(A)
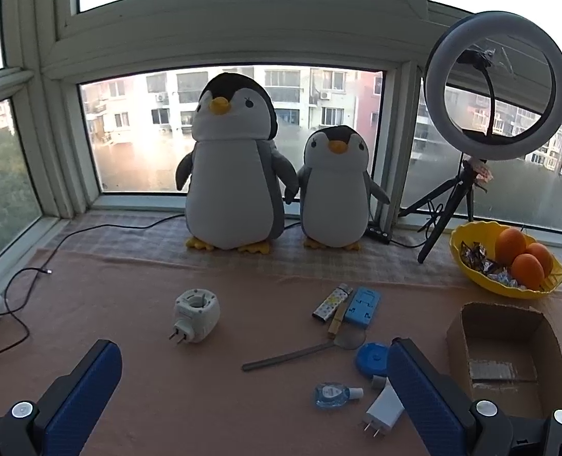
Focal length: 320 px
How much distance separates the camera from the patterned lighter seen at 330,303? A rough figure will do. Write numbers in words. Forty-four centimetres.
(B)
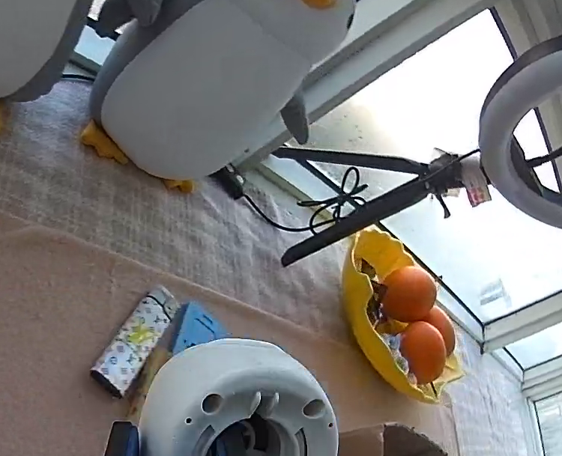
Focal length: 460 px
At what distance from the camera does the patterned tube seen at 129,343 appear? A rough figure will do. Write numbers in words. Twenty-four centimetres.
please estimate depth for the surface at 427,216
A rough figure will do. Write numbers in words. Sixty-eight centimetres.
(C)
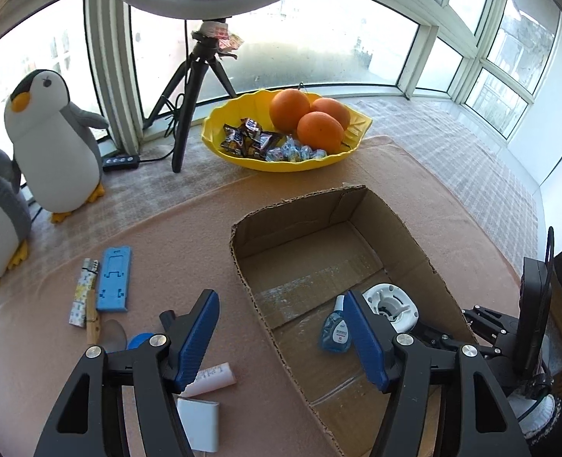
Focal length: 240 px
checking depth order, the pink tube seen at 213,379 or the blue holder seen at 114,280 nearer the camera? The pink tube.
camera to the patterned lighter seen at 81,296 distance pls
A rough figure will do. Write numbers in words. Eighteen centimetres.
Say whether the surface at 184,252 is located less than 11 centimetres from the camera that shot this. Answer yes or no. No.
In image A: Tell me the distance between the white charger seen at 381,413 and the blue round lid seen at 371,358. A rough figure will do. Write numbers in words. Eight centimetres.
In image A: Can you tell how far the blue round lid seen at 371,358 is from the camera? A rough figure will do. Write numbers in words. Thirty-six centimetres.
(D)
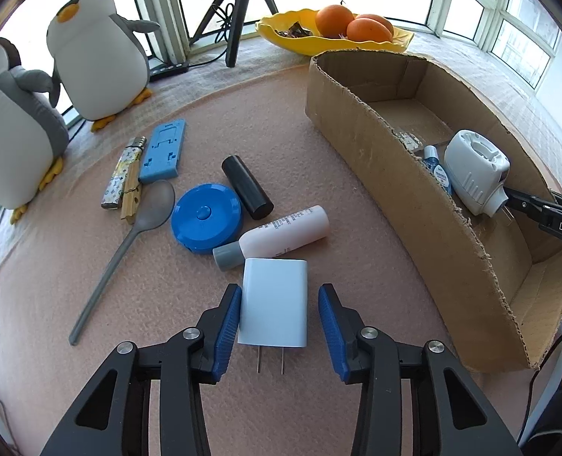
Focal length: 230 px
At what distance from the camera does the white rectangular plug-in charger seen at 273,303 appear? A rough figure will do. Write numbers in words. Eleven centimetres.
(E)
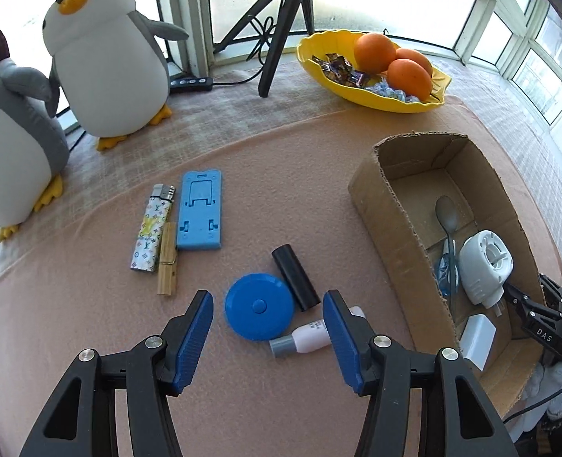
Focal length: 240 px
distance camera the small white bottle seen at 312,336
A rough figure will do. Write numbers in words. Fifteen centimetres.
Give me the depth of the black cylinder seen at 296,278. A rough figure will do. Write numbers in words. Seventeen centimetres.
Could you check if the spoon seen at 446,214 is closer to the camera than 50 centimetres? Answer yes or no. Yes.
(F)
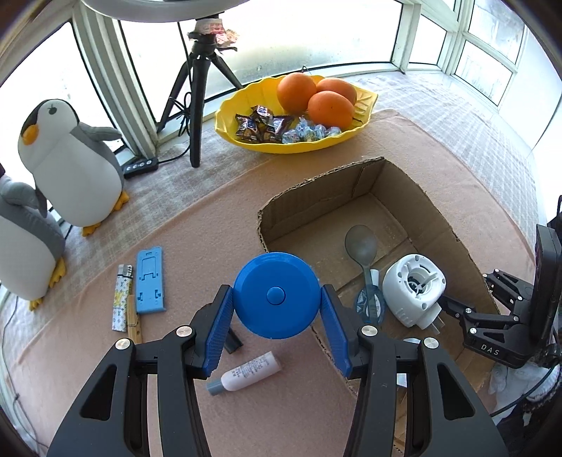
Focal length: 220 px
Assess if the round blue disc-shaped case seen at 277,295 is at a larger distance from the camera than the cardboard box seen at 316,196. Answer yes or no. No.
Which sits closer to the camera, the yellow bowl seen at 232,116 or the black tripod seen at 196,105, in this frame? The black tripod.
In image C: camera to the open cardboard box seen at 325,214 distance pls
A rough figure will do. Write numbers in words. Twenty-six centimetres.
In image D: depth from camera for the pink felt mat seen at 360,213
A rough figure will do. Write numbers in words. Sixteen centimetres.
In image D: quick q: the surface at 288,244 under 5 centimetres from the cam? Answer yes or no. No.
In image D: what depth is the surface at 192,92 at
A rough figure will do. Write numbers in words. Twenty-four centimetres.
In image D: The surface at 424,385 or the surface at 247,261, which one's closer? The surface at 424,385.
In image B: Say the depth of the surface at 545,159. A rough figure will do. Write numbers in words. Thirty-eight centimetres.
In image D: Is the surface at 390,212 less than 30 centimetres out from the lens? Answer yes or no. Yes.
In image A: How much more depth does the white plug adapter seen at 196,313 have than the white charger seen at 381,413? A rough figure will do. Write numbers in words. Eight centimetres.
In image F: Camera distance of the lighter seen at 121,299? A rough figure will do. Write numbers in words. Nineteen centimetres.
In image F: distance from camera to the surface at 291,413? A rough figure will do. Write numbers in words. Fifteen centimetres.
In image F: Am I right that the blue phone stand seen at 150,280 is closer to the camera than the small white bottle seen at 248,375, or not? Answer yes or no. No.
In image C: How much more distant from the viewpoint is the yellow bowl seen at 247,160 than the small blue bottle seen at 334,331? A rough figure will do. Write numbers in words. Seven centimetres.
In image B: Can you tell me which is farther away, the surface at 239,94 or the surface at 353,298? The surface at 353,298.
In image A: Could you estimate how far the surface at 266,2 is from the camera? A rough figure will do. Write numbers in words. Forty-one centimetres.
